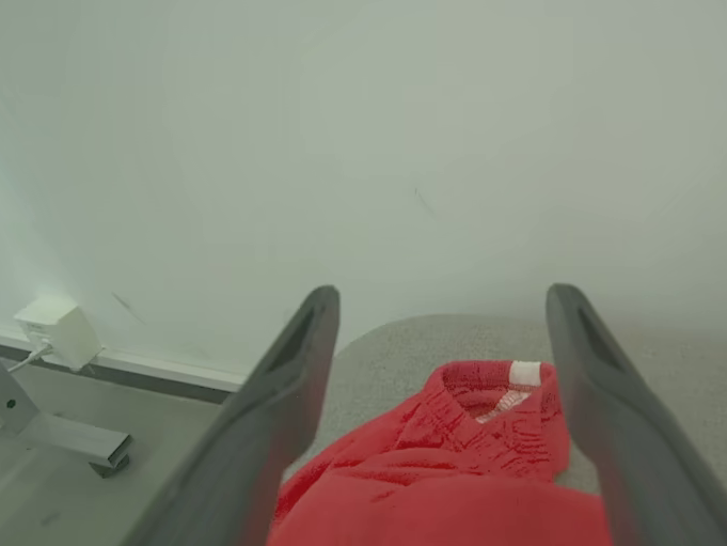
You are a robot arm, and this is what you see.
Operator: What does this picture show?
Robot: It shows a gripper's view of a red piece of clothing on a grey surface in front of a pale wall.
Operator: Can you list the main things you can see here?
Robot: Red garment, grey surface, pale wall, white box with cable, metal bar, gripper fingers
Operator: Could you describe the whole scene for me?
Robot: Two dark grey gripper fingers reach toward a bright red garment lying on a speckled grey surface with a rounded corner. A plain pale wall with a few scuff marks fills the background. On the left, a white box with a cable sits by the wall, and a metal bar juts out above the floor.
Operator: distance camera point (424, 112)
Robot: ~16.5 in
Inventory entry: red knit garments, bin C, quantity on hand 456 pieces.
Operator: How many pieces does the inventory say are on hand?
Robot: 456 pieces
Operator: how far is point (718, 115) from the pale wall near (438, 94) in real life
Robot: ~8.1 in
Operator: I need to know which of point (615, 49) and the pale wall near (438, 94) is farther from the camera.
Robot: the pale wall near (438, 94)
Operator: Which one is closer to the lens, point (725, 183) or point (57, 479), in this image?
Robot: point (725, 183)
